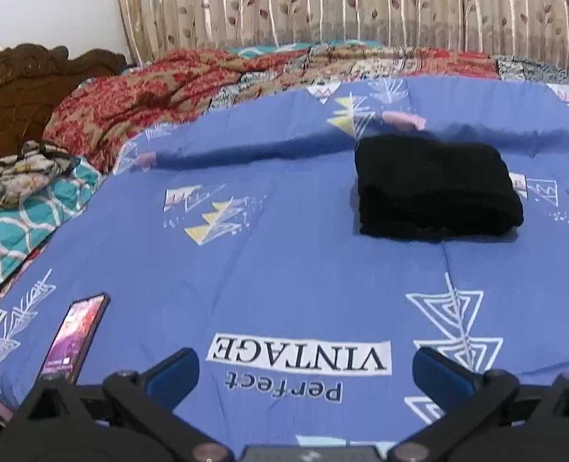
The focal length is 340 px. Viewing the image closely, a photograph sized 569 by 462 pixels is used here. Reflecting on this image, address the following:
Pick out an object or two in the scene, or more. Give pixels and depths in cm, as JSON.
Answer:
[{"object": "blue bedspread", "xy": [293, 277], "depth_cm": 36.3}]

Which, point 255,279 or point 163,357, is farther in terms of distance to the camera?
point 255,279

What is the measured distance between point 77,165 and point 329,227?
2.119 feet

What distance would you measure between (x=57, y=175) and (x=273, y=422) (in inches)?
29.32

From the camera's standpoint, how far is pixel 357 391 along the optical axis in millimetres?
236

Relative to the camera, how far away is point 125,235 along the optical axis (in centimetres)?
52.2

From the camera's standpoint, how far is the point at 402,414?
210 mm

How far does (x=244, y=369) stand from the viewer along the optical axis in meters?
0.272

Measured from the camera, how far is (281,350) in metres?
0.286

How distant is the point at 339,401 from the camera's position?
0.760 feet

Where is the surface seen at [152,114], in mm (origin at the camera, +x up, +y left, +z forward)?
(344, 382, 897)

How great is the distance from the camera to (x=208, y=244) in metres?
0.446

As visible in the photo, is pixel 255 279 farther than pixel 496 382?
Yes

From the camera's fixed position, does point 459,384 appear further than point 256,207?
No

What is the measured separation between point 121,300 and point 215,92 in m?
0.664

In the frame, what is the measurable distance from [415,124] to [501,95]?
236 mm

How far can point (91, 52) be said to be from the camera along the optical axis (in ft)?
3.615

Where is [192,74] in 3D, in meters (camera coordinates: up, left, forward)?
(0.476, 0.280, 0.926)
